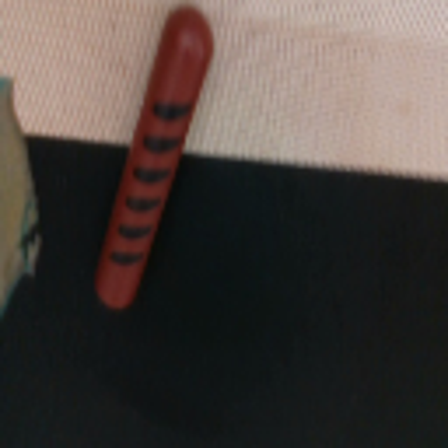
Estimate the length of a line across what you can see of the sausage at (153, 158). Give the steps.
Physical size ≈ 1.9 cm
Edges: (130, 151), (177, 165)
Apparent size = √((177 − 130)² + (165 − 151)²) = 49 px
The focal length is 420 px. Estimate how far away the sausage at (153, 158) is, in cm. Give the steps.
Distance from the camera = focal length × physical size ÷ apparent size = 420 × 1.9 ÷ 49 = 16.3 cm
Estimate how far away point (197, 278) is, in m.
0.215
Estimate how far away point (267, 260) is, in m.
0.212
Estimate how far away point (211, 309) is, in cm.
22.2
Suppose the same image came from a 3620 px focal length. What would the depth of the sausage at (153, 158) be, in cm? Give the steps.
Distance from the camera = focal length × physical size ÷ apparent size = 3620 × 1.9 ÷ 49 = 140.4 cm
